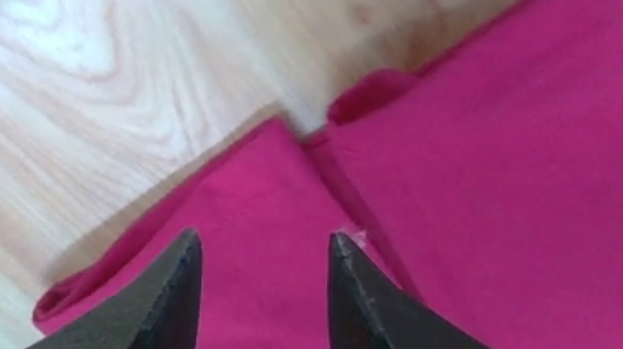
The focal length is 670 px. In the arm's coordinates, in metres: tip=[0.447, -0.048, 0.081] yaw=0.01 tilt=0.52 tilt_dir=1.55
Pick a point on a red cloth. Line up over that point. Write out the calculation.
Red cloth: pixel (534, 179)
Going straight down, the gripper lands at: (260, 154)
Gap right in the image ≈ 0.089 m
Gap up in the image ≈ -0.008 m
Image right, in the arm's axes = (cos(yaw), sin(yaw)) = (cos(0.01), sin(0.01)) = (1.000, 0.010)
Image up, in the arm's axes = (-sin(yaw), cos(yaw)) = (-0.010, 1.000)
Move = gap right * image right + gap up * image up = 0.089 * (1.000, 0.010) + (-0.008) * (-0.010, 1.000) = (0.089, -0.007) m
Target = tip + move = (0.447, -0.048) + (0.089, -0.007) = (0.536, -0.055) m
Distance to move = sqrt(0.089^2 + (-0.007)^2) = 0.089 m
Lined up before the move (within 0.02 m)? 0.089 >= 0.02, so no
